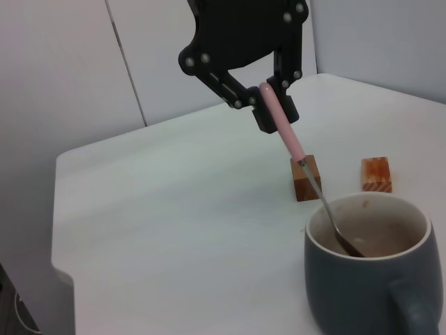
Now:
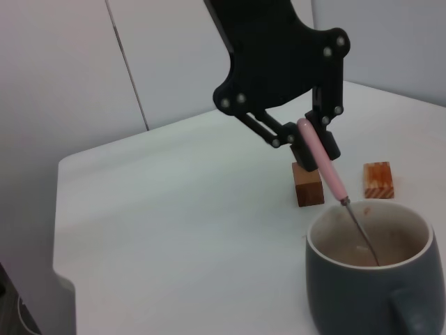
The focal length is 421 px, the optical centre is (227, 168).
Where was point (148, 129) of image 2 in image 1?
[146, 125]
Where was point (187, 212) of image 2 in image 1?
[185, 207]
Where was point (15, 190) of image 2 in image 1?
[13, 186]
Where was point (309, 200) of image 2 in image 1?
[307, 195]
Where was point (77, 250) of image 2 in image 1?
[75, 244]
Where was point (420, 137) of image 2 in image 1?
[418, 132]
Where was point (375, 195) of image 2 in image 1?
[374, 189]
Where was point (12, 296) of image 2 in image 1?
[9, 292]
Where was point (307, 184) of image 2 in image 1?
[305, 179]
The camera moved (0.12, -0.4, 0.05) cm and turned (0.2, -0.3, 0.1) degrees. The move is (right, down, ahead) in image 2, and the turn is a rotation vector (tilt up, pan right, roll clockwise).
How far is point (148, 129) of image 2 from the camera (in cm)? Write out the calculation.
In image 1: (146, 125)
Lens distortion: small
Without the rotation = (146, 125) rotated by (-0.2, 0.3, -0.1) degrees = (148, 127)
Parallax in y = 127 - 129 = -2 px, too small to triangulate
Depth by eye ≈ 87.7 cm
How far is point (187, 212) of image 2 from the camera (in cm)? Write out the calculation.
In image 1: (185, 207)
Lens distortion: small
Without the rotation = (185, 207) rotated by (-0.2, 0.3, -0.1) degrees = (187, 209)
Parallax in y = 209 - 212 = -3 px, too small to triangulate
Depth by eye ≈ 53.2 cm
